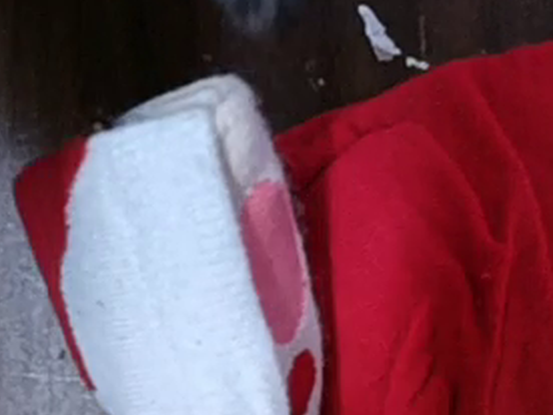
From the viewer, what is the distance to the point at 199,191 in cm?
7.5

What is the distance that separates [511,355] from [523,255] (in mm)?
17

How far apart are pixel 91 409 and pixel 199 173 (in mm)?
60

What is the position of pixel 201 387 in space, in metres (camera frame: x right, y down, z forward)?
(-0.008, 0.021, 0.077)

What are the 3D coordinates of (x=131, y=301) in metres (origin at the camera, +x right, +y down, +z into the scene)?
(-0.017, 0.011, 0.078)

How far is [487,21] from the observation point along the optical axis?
12.4cm

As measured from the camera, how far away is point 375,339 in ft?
0.34

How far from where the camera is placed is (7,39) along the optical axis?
0.403 ft

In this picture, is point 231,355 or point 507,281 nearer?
point 231,355

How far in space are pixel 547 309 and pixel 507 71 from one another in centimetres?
4.3

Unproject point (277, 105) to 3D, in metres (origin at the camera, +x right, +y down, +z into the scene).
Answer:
(0.000, -0.018, 0.121)

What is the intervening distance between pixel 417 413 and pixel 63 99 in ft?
0.27

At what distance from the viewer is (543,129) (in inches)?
4.56

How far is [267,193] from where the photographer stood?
0.08m

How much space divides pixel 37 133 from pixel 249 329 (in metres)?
0.07

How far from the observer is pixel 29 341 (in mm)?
114

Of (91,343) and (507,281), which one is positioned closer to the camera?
(91,343)

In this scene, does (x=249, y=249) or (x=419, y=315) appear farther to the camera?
(x=419, y=315)

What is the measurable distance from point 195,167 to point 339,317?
4.2 cm

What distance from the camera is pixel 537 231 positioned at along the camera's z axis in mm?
112

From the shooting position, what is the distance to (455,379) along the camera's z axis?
0.11 meters
